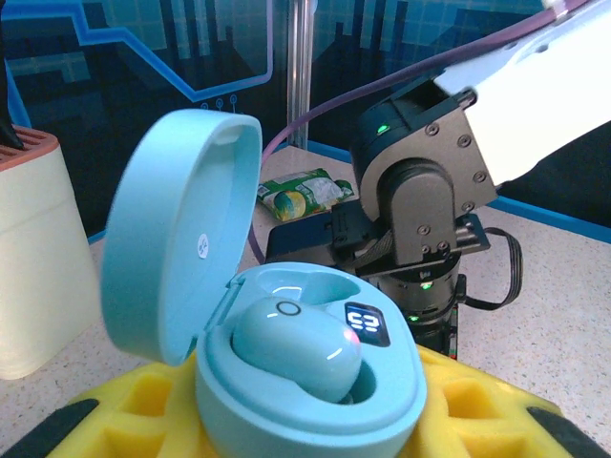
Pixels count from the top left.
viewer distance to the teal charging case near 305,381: 2.1in
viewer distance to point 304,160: 31.3in
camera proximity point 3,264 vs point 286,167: point 3,264
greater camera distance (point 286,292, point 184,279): point 286,292
